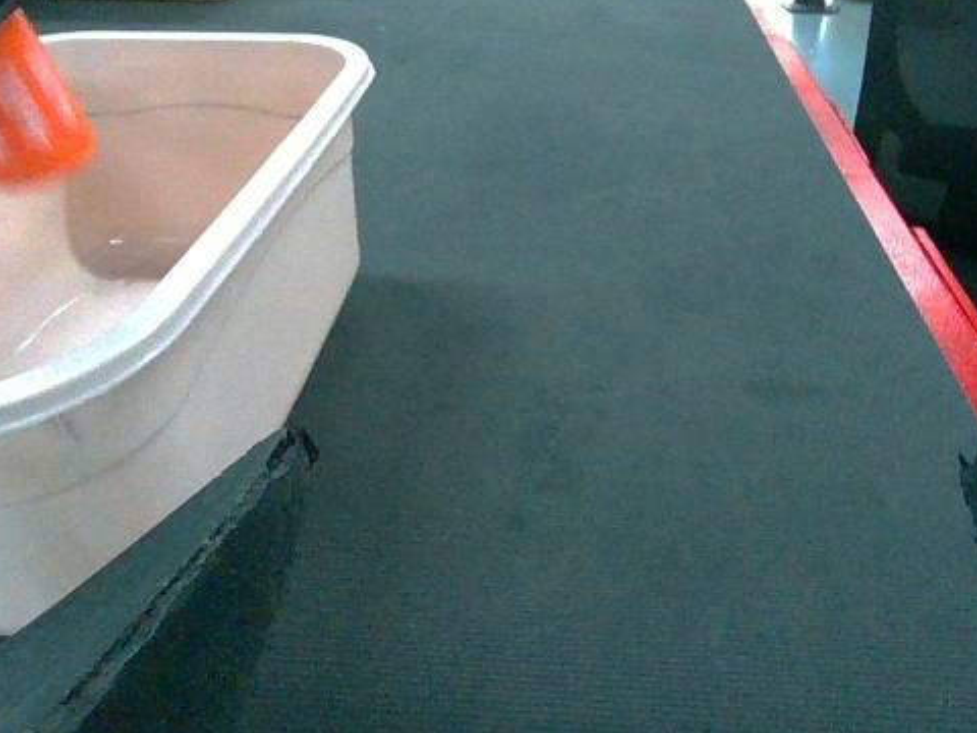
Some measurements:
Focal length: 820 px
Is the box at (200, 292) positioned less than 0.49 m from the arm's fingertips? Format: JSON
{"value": true}

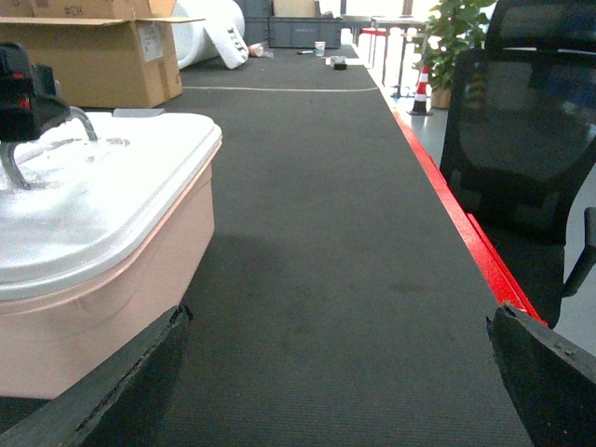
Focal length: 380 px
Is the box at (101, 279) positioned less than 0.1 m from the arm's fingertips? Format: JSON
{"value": false}

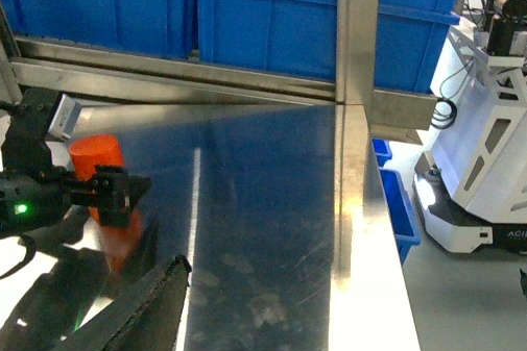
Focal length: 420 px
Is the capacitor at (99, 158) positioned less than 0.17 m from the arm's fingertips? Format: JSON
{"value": false}

